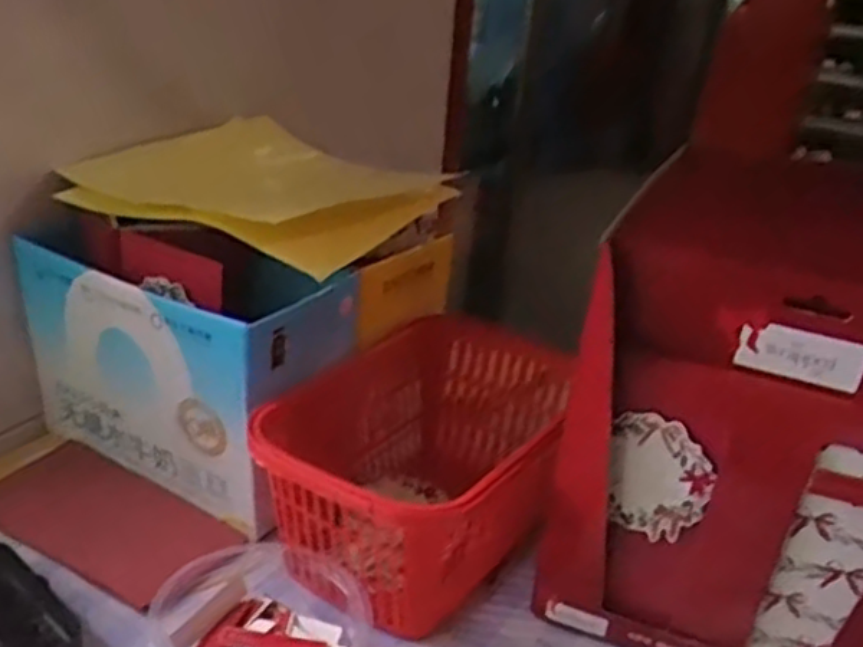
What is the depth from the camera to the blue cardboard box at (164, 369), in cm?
63.4
